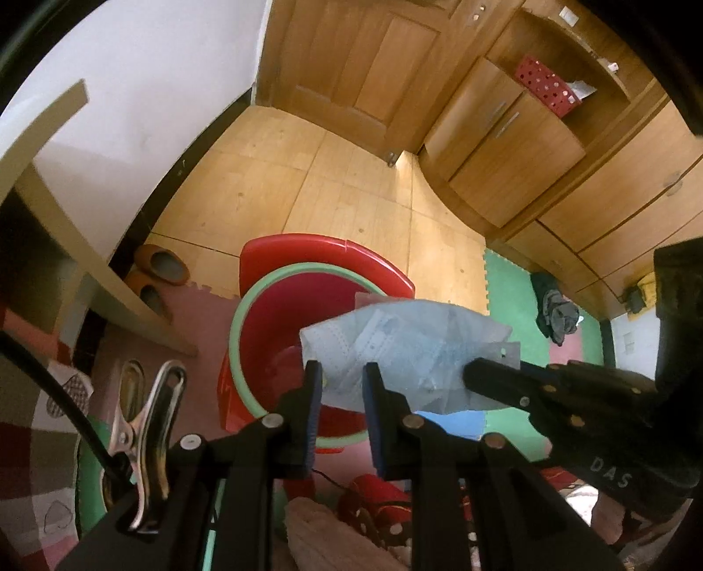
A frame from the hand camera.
hey which is further back, point (200, 94) or point (527, 326) point (527, 326)
Along the viewing direction, how far away is point (362, 345)? 13.9 centimetres
Identify the one closer to the camera: point (444, 252) or point (170, 168). point (170, 168)
Range to point (281, 486)? 59.8 centimetres
Quick check: how far is point (362, 345) from point (527, 326)? 134.0 centimetres
